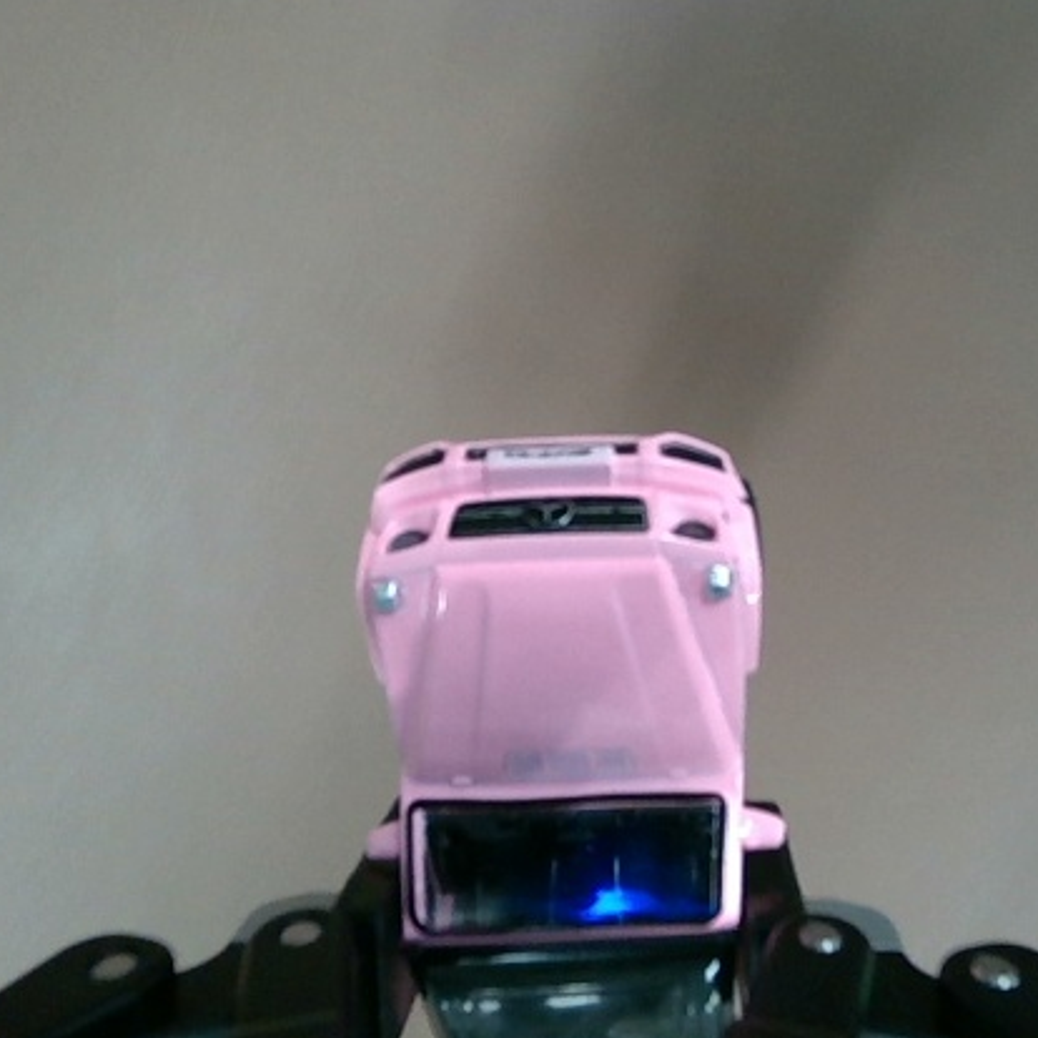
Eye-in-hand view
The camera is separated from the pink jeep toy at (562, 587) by 12 cm.
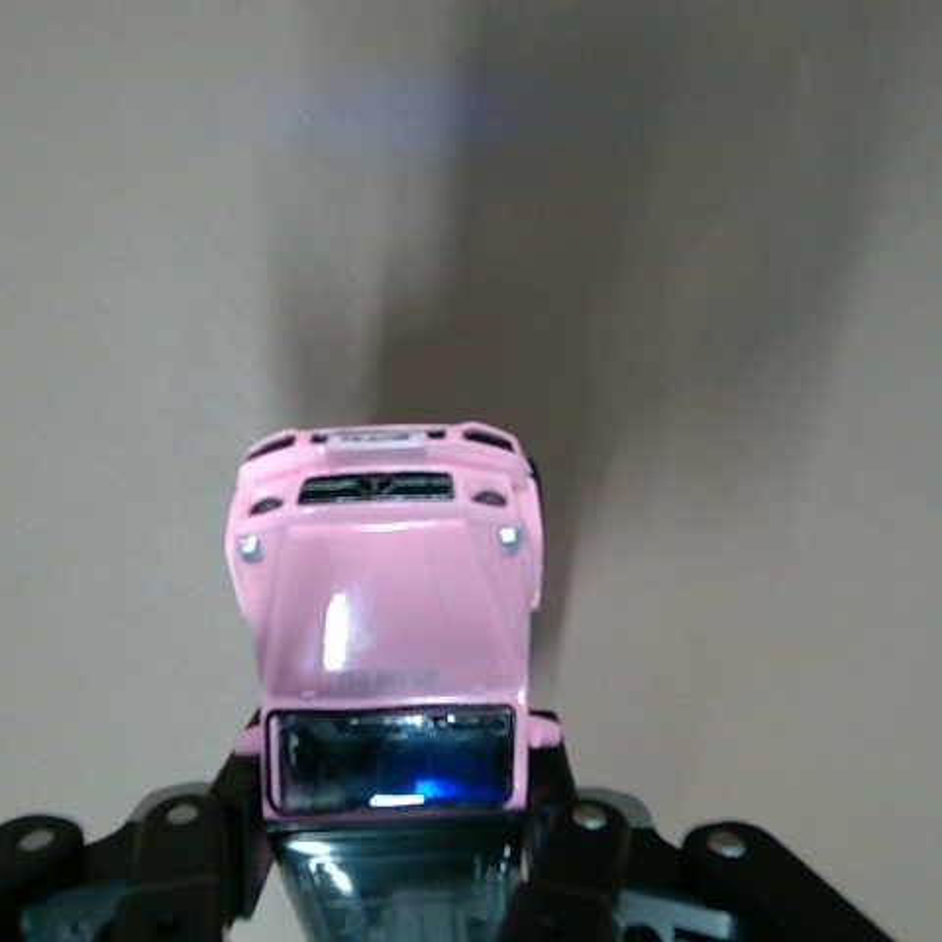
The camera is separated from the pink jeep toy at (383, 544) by 12 cm.
